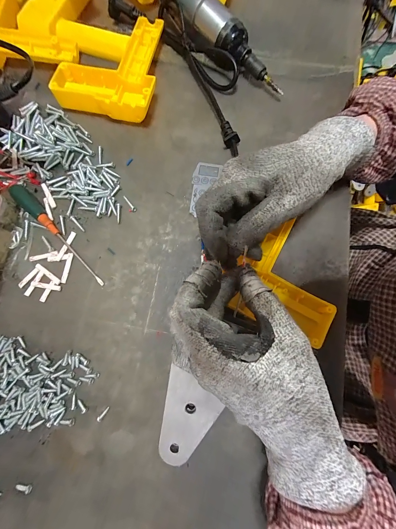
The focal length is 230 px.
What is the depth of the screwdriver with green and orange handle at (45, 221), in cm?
25.2
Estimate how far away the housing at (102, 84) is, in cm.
29.1
